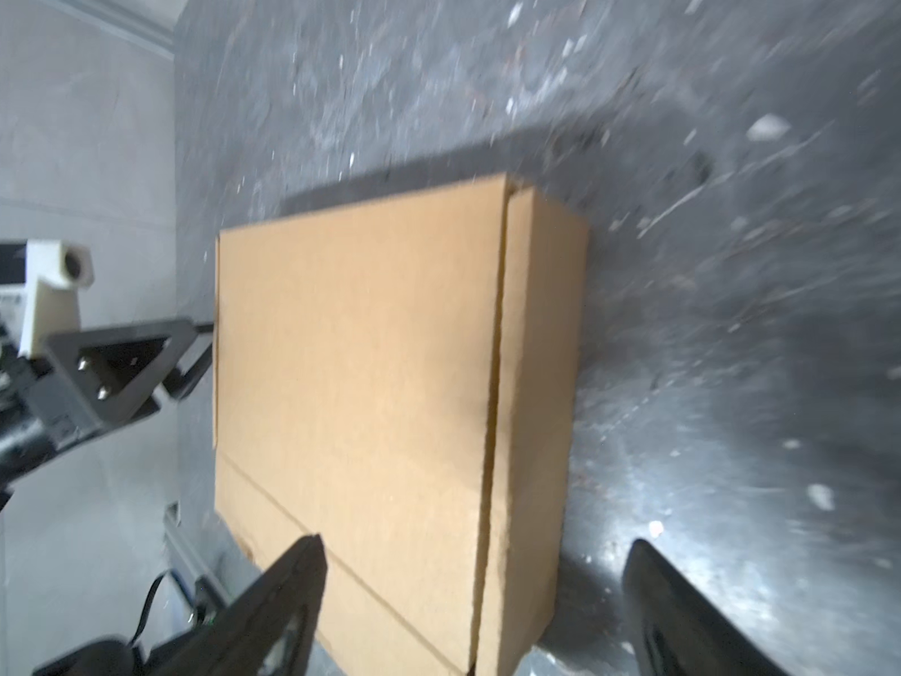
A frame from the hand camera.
If the end effector travels 4 cm straight along where it's pointed, does it stop short of the brown cardboard box at pixel (397, 322)? Yes.
how much do i slide the jaws over and up or down so they're lined up on the brown cardboard box at pixel (397, 322)
I need it in cm. left: 2.8, up: 2.6
